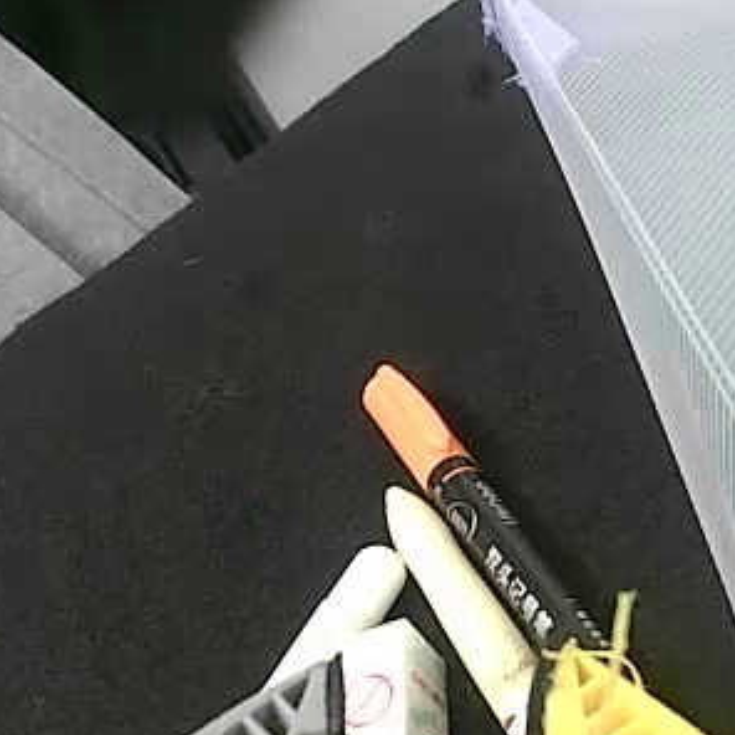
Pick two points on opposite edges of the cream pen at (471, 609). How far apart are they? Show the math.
True size: about 1.1 cm
Edge pixels: (442, 628), (495, 596)
Apparent size = sqrt((495 - 442)^2 + (628 - 596)^2) = 62 px
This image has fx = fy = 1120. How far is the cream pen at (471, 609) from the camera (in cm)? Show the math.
Depth = focal length * true size / apparent size = 1120 * 1.1 / 62 = 19.9 cm
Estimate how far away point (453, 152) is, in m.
0.341
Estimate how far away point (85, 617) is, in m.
0.275
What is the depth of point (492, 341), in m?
0.275
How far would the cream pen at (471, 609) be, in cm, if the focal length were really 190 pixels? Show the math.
Depth = focal length * true size / apparent size = 190 * 1.1 / 62 = 3.4 cm
